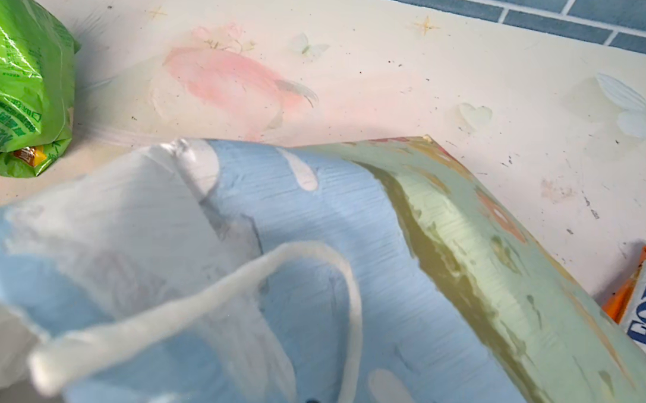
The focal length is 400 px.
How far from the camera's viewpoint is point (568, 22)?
50.7 cm

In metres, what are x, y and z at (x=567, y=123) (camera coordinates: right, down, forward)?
(0.248, -0.076, 0.435)

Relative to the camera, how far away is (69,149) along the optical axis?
1.219 feet

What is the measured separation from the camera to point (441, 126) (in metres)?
0.421

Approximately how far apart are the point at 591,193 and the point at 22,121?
0.500 metres

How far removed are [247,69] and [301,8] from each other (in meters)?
0.122

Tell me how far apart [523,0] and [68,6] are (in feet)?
1.854

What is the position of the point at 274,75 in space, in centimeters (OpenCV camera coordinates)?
(-5.6, -13.2, 44.0)

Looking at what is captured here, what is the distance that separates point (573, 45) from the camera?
0.491 metres

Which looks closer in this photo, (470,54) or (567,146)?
(567,146)

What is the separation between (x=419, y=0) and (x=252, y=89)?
0.856 feet

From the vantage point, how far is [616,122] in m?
0.440

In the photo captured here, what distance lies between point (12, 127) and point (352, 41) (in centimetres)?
35.6

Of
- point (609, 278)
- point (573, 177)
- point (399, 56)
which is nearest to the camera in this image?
point (609, 278)

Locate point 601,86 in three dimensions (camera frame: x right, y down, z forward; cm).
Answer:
(30.0, -11.8, 46.3)

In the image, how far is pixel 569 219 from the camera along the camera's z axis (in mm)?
378

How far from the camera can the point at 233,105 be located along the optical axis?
0.415 meters

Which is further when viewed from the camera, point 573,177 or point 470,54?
point 470,54

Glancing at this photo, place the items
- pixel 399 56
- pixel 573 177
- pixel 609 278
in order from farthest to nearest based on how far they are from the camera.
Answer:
pixel 399 56 → pixel 573 177 → pixel 609 278

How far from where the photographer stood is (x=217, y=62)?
0.443 metres

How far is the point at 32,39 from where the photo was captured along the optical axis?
0.311 m

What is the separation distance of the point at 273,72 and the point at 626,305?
366mm
